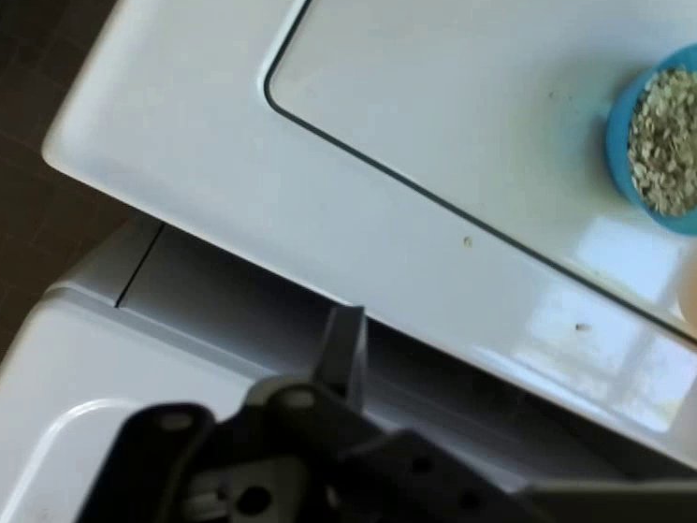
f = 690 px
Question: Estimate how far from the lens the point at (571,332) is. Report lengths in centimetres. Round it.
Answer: The depth is 45 centimetres.

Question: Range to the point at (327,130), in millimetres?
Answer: Roughly 407 millimetres from the viewpoint.

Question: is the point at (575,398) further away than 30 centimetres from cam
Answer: yes

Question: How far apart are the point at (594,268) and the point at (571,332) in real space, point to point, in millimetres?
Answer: roughly 46 millimetres

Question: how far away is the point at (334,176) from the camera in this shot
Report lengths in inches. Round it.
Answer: It's about 16 inches away.

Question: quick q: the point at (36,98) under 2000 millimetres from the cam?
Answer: yes

